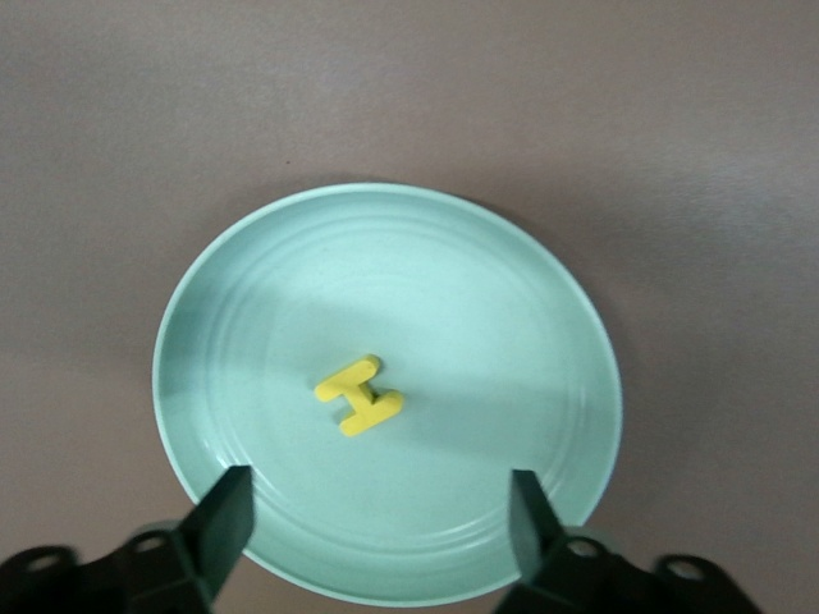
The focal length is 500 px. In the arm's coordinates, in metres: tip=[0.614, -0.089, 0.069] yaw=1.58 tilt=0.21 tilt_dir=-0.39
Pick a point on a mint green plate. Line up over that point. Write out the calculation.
Mint green plate: pixel (407, 275)
Going straight down, the gripper lands at: (401, 412)
Offset right in the image ≈ 0.004 m
Offset up in the image ≈ 0.062 m
Image right, in the arm's axes = (cos(yaw), sin(yaw)) = (cos(1.58), sin(1.58)) = (-0.009, 1.000)
Image up, in the arm's axes = (-sin(yaw), cos(yaw)) = (-1.000, -0.009)
Move = offset right × image right + offset up × image up = 0.004 × (-0.009, 1.000) + 0.062 × (-1.000, -0.009) = (-0.062, 0.003) m
Goal = tip + move = (0.614, -0.089) + (-0.062, 0.003) = (0.552, -0.086) m
Length of the move = √((-0.062)² + 0.003²) = 0.062 m
Lined up before moving (within 0.02 m)? 0.062 ≥ 0.02, so no
